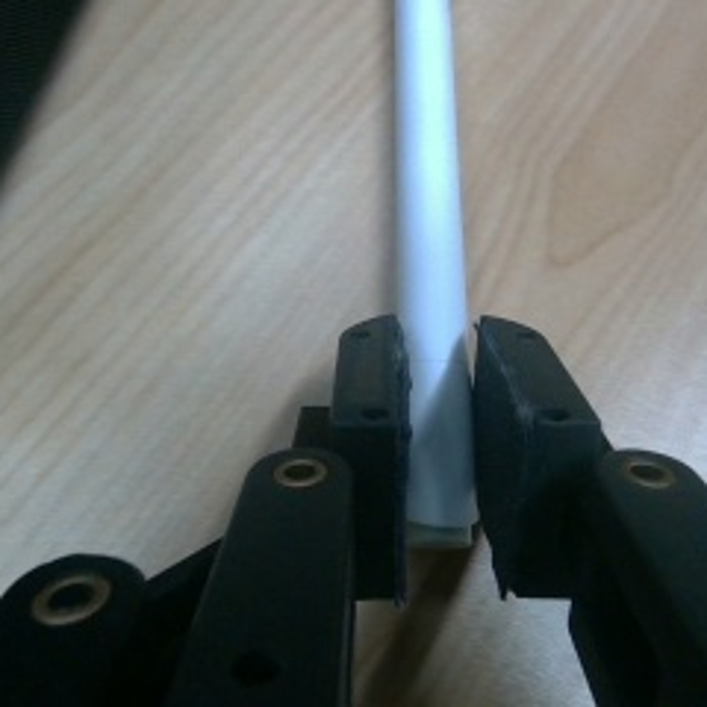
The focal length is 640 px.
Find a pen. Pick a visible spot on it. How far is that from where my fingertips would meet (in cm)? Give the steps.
Where the fingertips would meet: at (431, 396), depth: about 11.4 cm
Pen: at (431, 251), depth: about 10.4 cm
Forward = object depth - fingertip depth = 10.4 - 11.4 = -1.0 cm
Right of the fingertips: about -0.1 cm
Down from the fingertips: about -2.4 cm
Distance = sqrt(forward^2 + right^2 + down^2) = sqrt((-1.0)^2 + (-0.1)^2 + (-2.4)^2) = 2.6 cm
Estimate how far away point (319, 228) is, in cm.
12.9
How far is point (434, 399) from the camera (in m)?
0.095
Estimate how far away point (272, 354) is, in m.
0.117
